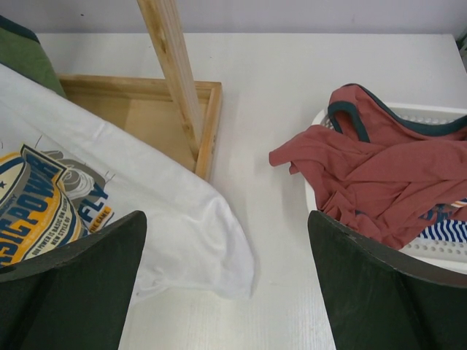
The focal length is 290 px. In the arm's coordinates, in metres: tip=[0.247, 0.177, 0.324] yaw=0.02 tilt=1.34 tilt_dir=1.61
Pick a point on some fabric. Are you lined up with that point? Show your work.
Fabric: pixel (197, 248)
Going straight down, the gripper lands at: (242, 283)
Error right in the picture ≈ -0.067 m
Error up in the picture ≈ 0.049 m
Picture right, in the arm's axes = (cos(yaw), sin(yaw)) = (cos(0.02), sin(0.02)) = (1.000, 0.020)
Picture up, in the arm's axes = (-sin(yaw), cos(yaw)) = (-0.020, 1.000)
Move = error right · picture right + error up · picture up = -0.067 · (1.000, 0.020) + 0.049 · (-0.020, 1.000) = (-0.068, 0.048) m
Goal = tip + move = (0.247, 0.177) + (-0.068, 0.048) = (0.179, 0.225) m
Distance to move = √((-0.068)² + 0.048²) = 0.083 m
Lined up (within 0.02 m)? 0.083 ≥ 0.02, so no
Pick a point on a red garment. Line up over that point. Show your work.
Red garment: pixel (384, 186)
Going straight down, the gripper lands at: (242, 283)
Error right in the picture ≈ 0.220 m
Error up in the picture ≈ 0.134 m
Picture right, in the arm's axes = (cos(yaw), sin(yaw)) = (cos(0.02), sin(0.02)) = (1.000, 0.020)
Picture up, in the arm's axes = (-sin(yaw), cos(yaw)) = (-0.020, 1.000)
Move = error right · picture right + error up · picture up = 0.220 · (1.000, 0.020) + 0.134 · (-0.020, 1.000) = (0.217, 0.138) m
Goal = tip + move = (0.247, 0.177) + (0.217, 0.138) = (0.464, 0.315) m
Distance to move = √(0.217² + 0.138²) = 0.257 m
Lined up before moving (within 0.02 m)? 0.257 ≥ 0.02, so no
